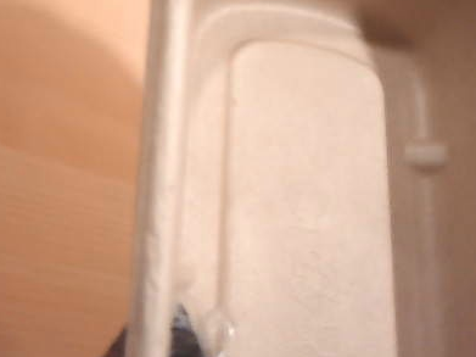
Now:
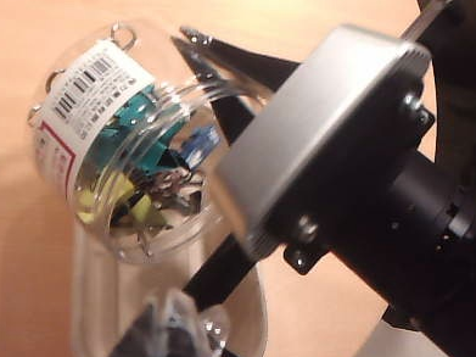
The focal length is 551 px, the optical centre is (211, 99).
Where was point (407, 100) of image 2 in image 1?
moved
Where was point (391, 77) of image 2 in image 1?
moved
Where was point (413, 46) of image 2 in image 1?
moved
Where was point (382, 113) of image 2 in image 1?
moved
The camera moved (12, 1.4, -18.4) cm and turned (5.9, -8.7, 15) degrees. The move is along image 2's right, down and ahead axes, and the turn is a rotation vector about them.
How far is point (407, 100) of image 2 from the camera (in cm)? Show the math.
Same point in image 1: it moved, so can't triangulate
Depth by eye ≈ 14.5 cm
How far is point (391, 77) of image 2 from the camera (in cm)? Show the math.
Same point in image 1: it moved, so can't triangulate
Depth by eye ≈ 14.1 cm
